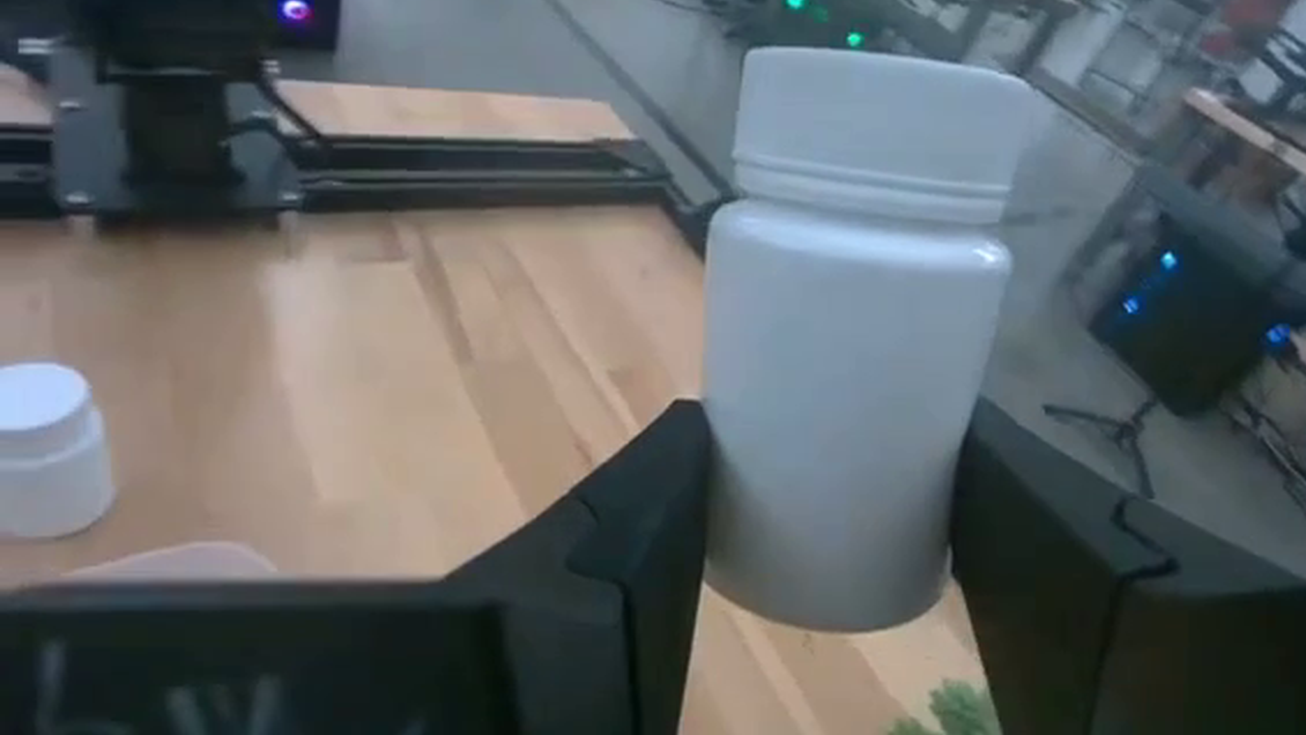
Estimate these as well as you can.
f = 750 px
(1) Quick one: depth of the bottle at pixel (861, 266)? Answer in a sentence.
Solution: The distance between the lens and the bottle at pixel (861, 266) is 8.2cm.
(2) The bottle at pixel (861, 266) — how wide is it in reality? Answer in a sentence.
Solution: The width of the bottle at pixel (861, 266) is 3.5cm.
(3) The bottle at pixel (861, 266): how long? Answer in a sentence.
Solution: In the real world, the longest dimension of the bottle at pixel (861, 266) is about 7.0cm.
